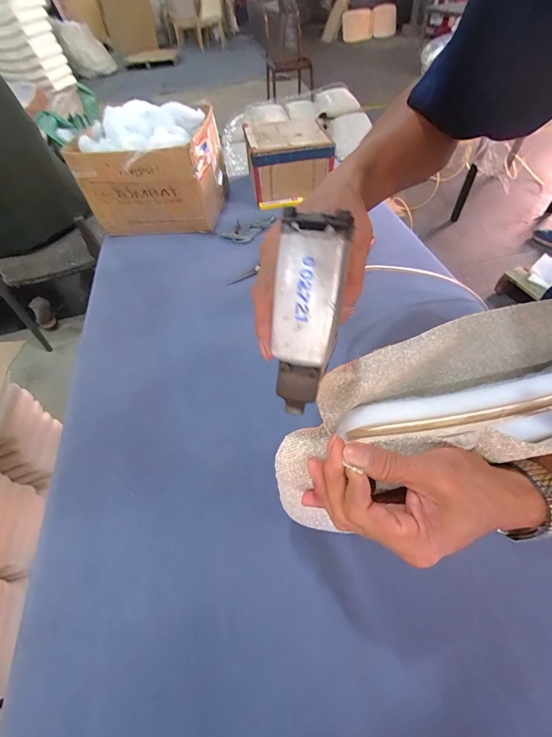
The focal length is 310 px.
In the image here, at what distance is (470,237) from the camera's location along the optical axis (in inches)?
79.48

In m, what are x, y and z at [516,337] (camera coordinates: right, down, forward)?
(0.224, -0.030, 0.296)

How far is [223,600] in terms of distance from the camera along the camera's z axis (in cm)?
38.3

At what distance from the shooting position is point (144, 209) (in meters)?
0.74

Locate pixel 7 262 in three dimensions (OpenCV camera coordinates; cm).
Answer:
(-114.4, -45.5, 129.7)

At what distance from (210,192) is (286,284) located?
27.48 inches

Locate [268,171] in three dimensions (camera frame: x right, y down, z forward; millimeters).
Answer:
(-20, -502, 779)

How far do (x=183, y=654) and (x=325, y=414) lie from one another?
0.33 m

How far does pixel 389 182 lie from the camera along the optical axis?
298 mm

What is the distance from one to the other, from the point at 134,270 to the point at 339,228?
2.359 feet

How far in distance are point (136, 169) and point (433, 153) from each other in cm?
60.8

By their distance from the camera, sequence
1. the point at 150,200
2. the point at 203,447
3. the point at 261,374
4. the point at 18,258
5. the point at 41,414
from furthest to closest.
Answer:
the point at 18,258, the point at 41,414, the point at 150,200, the point at 261,374, the point at 203,447

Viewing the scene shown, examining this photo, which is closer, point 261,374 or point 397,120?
point 397,120

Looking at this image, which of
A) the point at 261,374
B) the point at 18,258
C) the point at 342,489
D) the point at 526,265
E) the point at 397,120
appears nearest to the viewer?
the point at 342,489

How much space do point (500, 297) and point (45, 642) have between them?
6.814 feet

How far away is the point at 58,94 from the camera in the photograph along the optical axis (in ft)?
6.04

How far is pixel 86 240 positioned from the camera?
1383 millimetres

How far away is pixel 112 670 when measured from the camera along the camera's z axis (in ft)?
1.09

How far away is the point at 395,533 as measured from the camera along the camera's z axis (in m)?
0.20

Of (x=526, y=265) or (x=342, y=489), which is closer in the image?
(x=342, y=489)

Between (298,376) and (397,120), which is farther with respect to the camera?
(397,120)

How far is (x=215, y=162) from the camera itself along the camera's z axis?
75.9 cm

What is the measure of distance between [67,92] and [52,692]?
9.381ft
